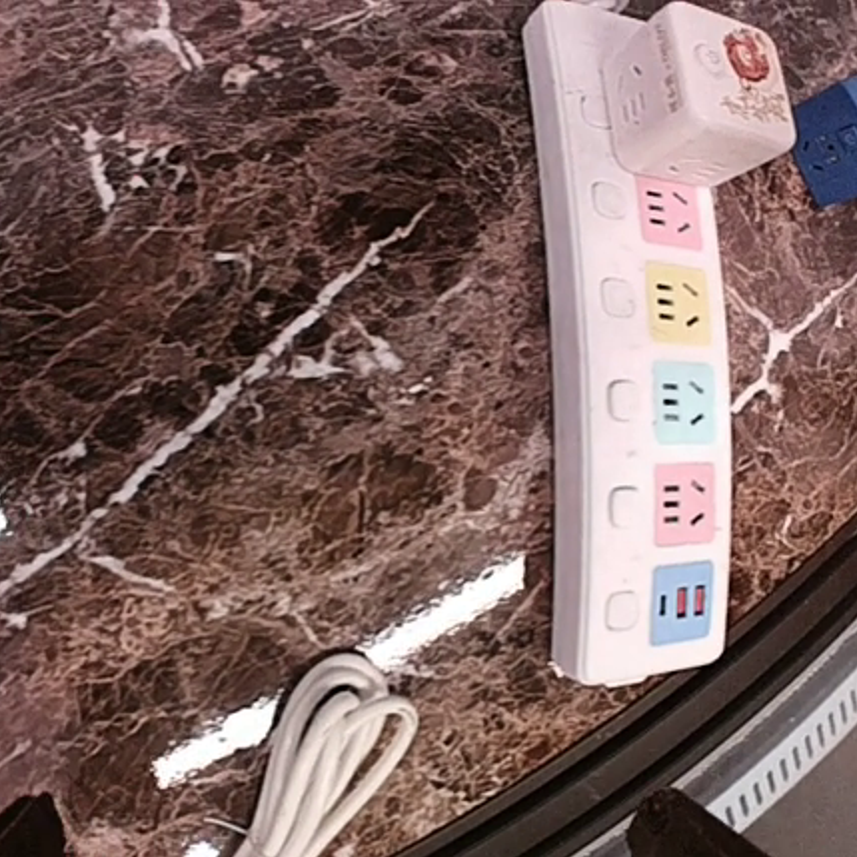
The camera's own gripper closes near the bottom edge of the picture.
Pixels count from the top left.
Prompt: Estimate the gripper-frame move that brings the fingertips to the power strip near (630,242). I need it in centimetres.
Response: right: 11.5, up: 7.3, forward: 20.8

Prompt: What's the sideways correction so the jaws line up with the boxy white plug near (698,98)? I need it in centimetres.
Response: right: 12.3

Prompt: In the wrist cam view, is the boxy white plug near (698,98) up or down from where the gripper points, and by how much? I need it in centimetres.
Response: up: 13.1

